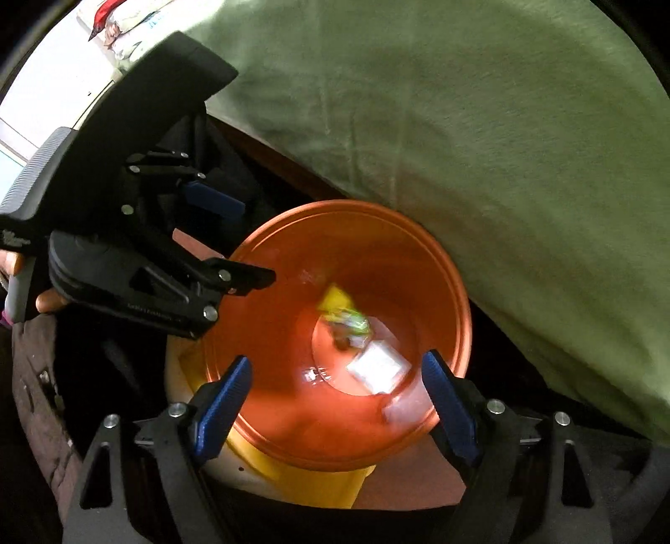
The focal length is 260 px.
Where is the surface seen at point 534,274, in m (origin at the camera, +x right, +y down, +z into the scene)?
(0.109, -0.009, 0.111)

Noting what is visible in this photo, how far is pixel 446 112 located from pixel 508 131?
30 millimetres

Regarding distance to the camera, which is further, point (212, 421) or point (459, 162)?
point (459, 162)

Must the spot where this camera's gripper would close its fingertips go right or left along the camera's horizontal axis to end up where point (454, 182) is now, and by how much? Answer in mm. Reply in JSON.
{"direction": "right", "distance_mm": 61}

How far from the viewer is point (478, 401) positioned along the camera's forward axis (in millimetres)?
73

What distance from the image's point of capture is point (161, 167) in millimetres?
118

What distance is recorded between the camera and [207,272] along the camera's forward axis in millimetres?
106

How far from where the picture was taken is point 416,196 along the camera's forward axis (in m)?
0.15

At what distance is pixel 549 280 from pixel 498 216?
0.150 feet

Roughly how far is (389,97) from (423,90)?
0.02 m

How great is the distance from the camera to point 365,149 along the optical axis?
15.3 centimetres

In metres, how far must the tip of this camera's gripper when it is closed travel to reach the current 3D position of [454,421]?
0.07

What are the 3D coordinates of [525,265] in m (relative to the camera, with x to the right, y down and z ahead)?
(0.104, -0.014, 0.114)

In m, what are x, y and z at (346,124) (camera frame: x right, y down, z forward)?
(0.006, -0.109, 0.143)

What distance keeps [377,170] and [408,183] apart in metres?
0.03

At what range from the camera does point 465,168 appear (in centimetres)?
10.4

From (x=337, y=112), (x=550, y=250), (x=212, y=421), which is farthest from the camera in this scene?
(x=337, y=112)

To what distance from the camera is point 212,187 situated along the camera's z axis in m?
0.17

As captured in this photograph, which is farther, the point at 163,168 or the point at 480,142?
the point at 163,168

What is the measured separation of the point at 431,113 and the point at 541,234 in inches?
3.02

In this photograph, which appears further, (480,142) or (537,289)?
(537,289)

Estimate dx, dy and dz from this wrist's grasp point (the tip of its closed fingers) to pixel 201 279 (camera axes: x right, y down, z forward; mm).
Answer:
(-61, -42, -26)

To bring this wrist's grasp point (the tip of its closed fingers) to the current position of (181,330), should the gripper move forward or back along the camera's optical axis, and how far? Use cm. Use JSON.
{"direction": "back", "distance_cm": 3.6}

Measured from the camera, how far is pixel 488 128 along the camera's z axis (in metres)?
0.08

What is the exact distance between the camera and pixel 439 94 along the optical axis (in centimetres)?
8.1

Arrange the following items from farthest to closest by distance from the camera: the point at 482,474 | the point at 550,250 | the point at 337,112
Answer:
the point at 337,112 > the point at 550,250 > the point at 482,474

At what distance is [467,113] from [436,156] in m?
0.04
